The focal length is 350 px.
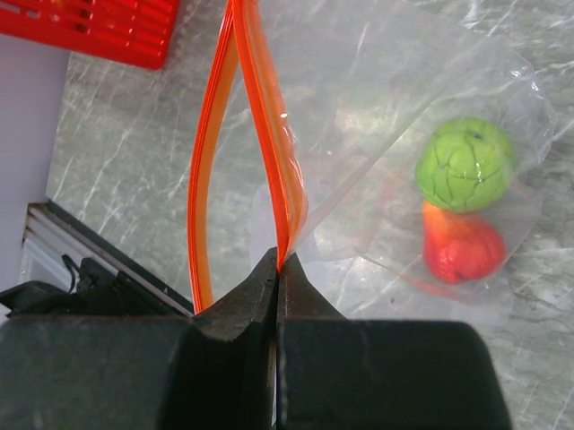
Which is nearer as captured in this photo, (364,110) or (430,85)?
(430,85)

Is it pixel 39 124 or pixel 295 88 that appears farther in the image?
pixel 39 124

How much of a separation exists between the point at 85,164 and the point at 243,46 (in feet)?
1.822

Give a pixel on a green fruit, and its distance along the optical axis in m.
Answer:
[466,163], 0.255 m

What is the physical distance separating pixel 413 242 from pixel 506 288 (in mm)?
85

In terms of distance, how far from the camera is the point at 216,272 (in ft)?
1.497

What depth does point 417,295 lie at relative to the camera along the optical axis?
338 millimetres

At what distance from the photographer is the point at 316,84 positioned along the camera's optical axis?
37.8cm

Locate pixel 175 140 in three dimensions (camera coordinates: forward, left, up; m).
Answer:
(0.481, 0.162, 0.100)

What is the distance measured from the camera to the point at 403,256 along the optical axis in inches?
13.50

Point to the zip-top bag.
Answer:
[395,116]

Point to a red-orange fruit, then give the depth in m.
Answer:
(462, 249), 0.277 m

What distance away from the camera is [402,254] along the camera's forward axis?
343 millimetres

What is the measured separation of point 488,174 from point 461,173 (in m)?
0.018

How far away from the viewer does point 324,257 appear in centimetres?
38.3

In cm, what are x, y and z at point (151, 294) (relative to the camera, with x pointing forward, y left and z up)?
(51.3, 20.8, -11.9)

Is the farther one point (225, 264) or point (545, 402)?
point (225, 264)

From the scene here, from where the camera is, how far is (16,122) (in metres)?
0.592

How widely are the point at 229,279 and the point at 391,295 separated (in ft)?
0.668

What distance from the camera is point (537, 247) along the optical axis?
0.952 feet
